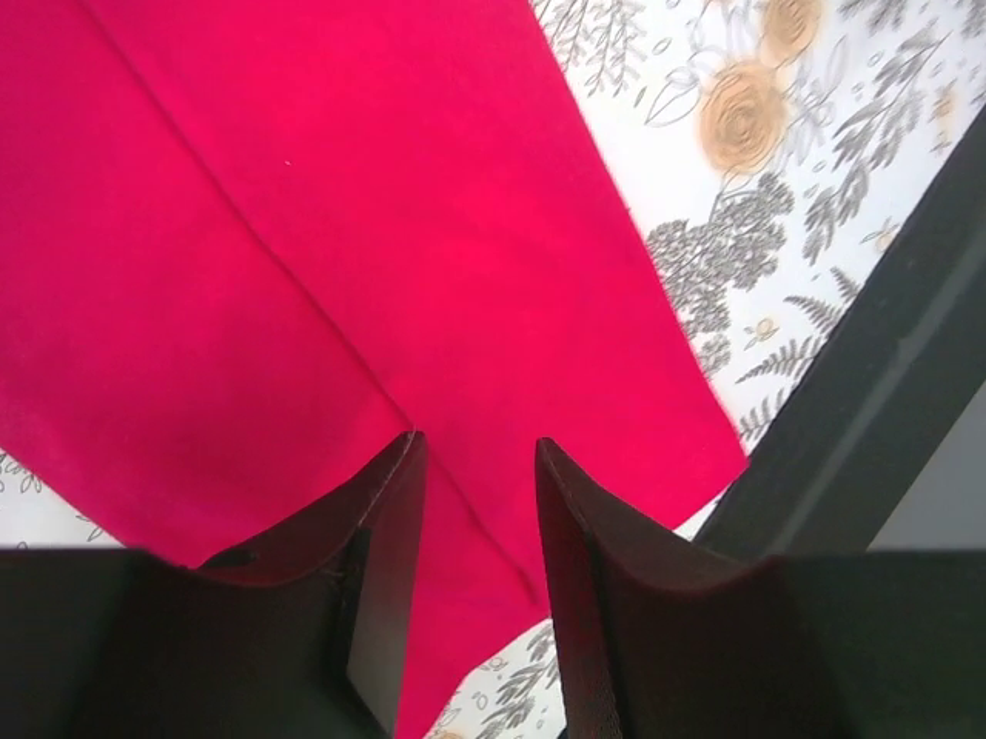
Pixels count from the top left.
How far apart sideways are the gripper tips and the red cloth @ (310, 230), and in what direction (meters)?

left 0.054

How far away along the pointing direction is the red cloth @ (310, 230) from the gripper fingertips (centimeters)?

7.7

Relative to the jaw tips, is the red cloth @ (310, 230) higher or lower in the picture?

higher

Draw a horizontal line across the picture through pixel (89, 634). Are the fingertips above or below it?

above

